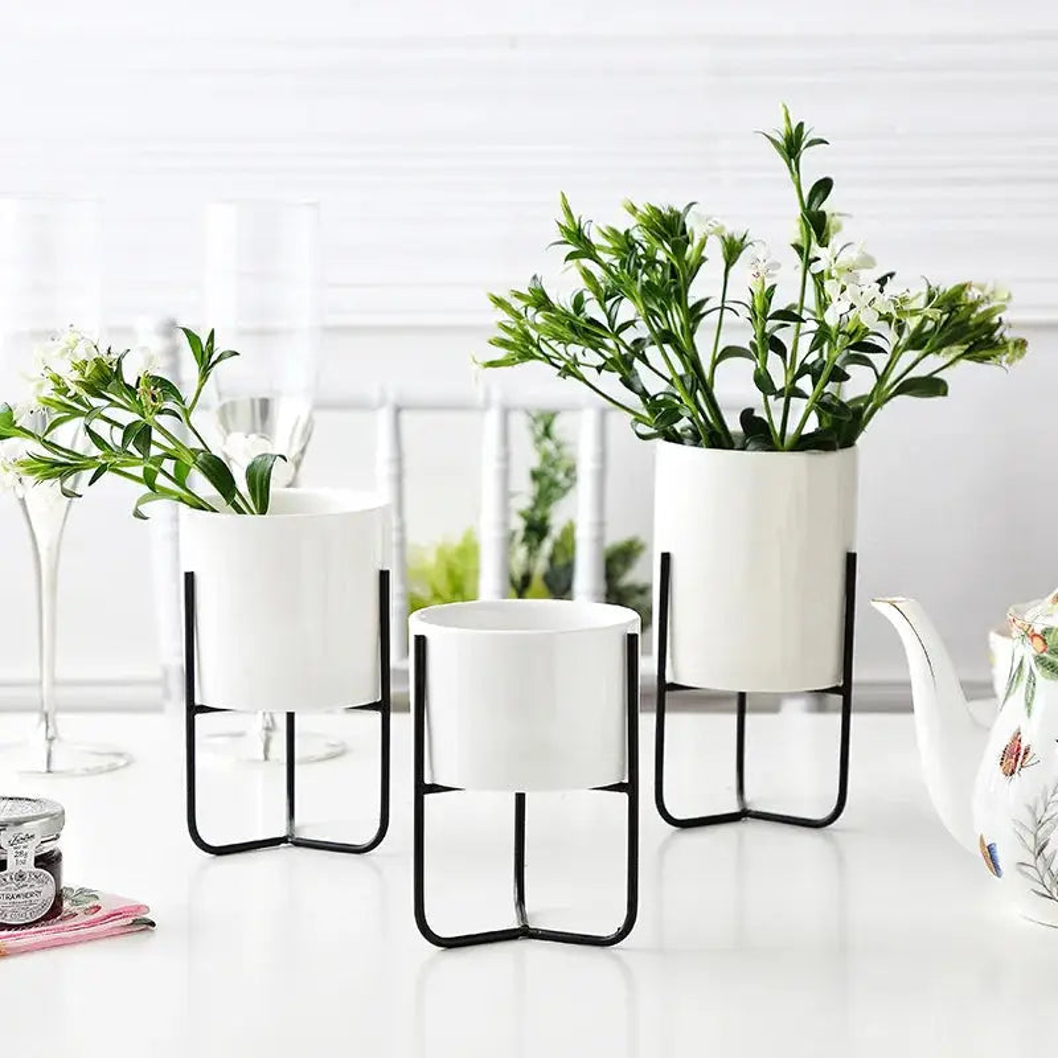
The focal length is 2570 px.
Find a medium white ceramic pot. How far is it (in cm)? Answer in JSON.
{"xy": [757, 564], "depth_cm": 101.0}
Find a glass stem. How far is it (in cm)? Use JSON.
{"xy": [46, 562], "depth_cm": 113.4}
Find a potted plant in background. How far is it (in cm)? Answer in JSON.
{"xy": [783, 443], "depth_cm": 101.3}
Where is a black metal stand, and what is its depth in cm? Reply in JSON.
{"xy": [520, 825], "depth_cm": 90.9}
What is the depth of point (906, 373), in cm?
101.7
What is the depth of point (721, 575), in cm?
101.3
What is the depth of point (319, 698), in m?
0.975
